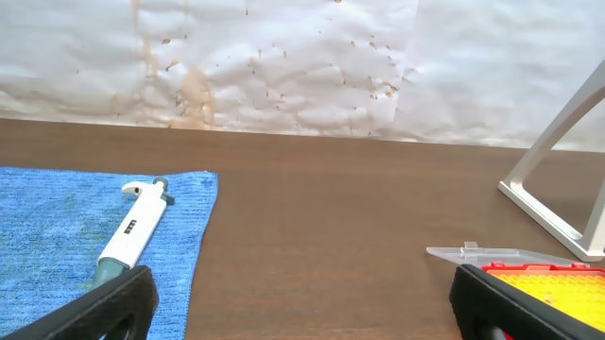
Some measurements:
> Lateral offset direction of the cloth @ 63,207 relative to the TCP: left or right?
For the cloth @ 63,207, it's left.
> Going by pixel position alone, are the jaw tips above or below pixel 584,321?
In the shot, the jaw tips are above pixel 584,321.
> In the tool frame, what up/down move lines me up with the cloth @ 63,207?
Move 12.7 cm down.
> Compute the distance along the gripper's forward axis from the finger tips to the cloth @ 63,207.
21.7 cm along the approach axis.
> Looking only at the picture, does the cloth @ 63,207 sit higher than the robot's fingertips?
Yes.
